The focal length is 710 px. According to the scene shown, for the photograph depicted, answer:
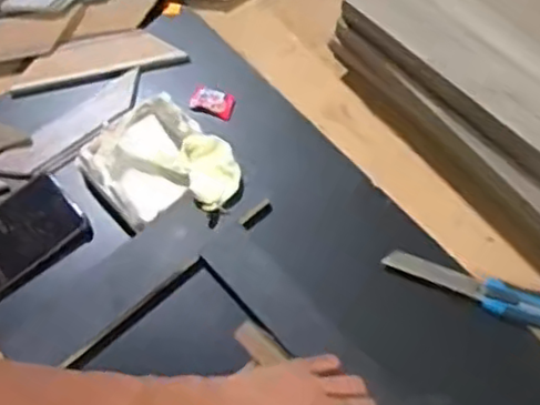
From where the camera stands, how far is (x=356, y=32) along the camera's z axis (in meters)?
0.70

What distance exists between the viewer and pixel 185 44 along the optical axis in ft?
2.61

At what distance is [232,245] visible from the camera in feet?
2.25

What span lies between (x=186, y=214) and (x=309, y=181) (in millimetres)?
129

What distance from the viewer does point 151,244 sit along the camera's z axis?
0.68 metres

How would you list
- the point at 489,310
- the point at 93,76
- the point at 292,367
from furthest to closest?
the point at 93,76 > the point at 489,310 > the point at 292,367

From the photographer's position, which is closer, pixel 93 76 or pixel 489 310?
pixel 489 310

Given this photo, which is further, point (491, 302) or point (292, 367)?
point (491, 302)

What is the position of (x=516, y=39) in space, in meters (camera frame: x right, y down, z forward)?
(0.218, -0.144, 0.650)

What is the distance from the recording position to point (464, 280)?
2.224 ft

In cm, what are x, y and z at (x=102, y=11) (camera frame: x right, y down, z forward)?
(-18.1, -20.5, 77.9)

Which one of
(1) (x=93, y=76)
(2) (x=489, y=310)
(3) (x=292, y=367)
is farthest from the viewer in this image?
(1) (x=93, y=76)

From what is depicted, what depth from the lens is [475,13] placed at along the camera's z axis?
25.83 inches

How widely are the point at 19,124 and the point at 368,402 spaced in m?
0.46

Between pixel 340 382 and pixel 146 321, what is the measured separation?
0.22 meters

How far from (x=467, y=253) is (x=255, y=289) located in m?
0.21

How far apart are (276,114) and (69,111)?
8.53 inches

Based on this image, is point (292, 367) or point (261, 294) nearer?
point (292, 367)

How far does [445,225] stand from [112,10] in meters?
0.42

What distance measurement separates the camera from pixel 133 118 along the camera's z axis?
0.74 metres

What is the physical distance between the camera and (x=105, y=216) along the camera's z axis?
2.279ft

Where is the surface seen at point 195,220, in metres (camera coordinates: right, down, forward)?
(-0.072, 0.017, 0.688)

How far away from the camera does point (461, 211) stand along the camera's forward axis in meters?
0.71
